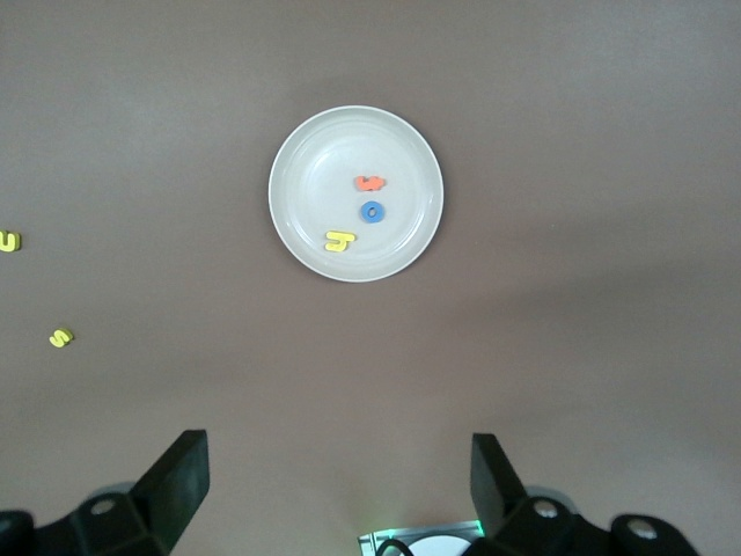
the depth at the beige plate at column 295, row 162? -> Roughly 0.510 m.
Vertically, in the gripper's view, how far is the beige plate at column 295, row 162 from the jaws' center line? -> 0.152 m up.
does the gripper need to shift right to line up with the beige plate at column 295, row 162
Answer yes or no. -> No.
